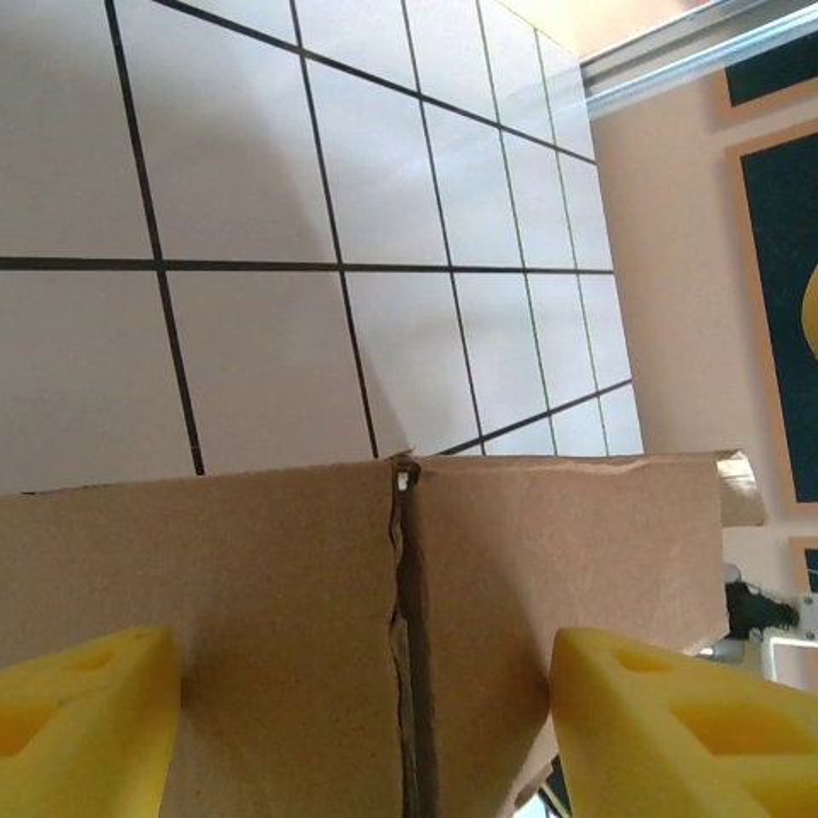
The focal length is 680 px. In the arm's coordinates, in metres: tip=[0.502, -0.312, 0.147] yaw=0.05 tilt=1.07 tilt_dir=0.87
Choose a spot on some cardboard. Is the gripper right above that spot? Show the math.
Cardboard: at (363, 622)
Going straight down, the gripper lands at: (361, 658)
Error right in the picture ≈ -0.016 m
Error up in the picture ≈ 0.007 m
Picture right, in the arm's axes = (cos(yaw), sin(yaw)) = (cos(0.05), sin(0.05)) = (0.999, 0.050)
Picture up, in the arm's axes = (-sin(yaw), cos(yaw)) = (-0.050, 0.999)
Move = error right · picture right + error up · picture up = -0.016 · (0.999, 0.050) + 0.007 · (-0.050, 0.999) = (-0.016, 0.006) m
Goal = tip + move = (0.502, -0.312) + (-0.016, 0.006) = (0.486, -0.306) m
Distance to move = √((-0.016)² + 0.006²) = 0.017 m
Lined up (within 0.02 m)? 0.017 < 0.02, so yes
